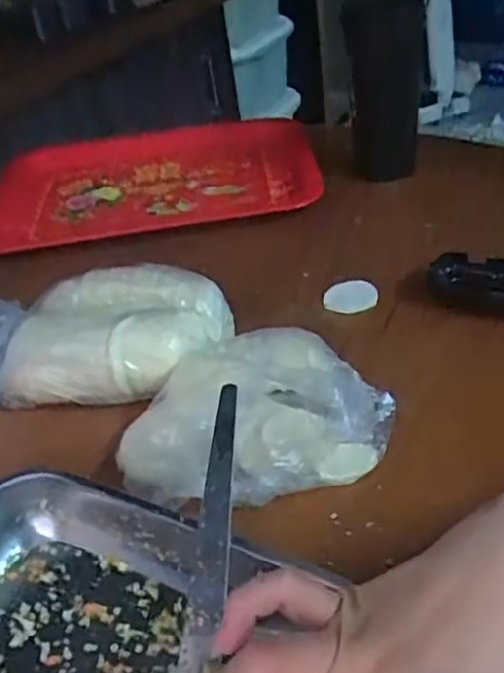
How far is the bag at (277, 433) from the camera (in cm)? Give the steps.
Edge pixels: (116, 462), (390, 393)
Actual span ≈ 18.8 cm
Span in pixels = √((390 - 116)² + (462 - 393)²) = 283 px
Focal length ≈ 690 px
Distance from the camera = focal length · actual span / span in pixels = 690 · 18.8 / 283 = 45.8 cm
